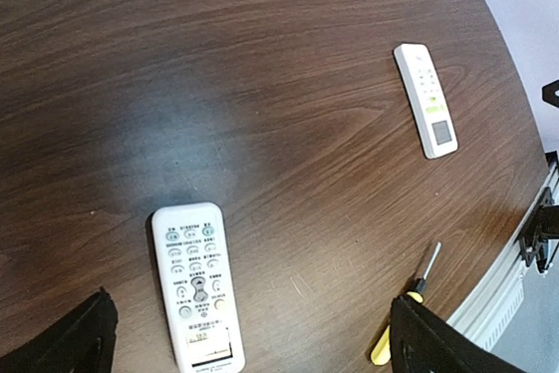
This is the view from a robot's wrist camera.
**For someone facing the lens head-on, which arm, left or right, could reach the white remote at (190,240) without crossing their body?
[A] right [B] left**
[A]

**Is the horizontal gap from the white remote to the right edge bigger than half the image width?
[A] yes [B] no**
[A]

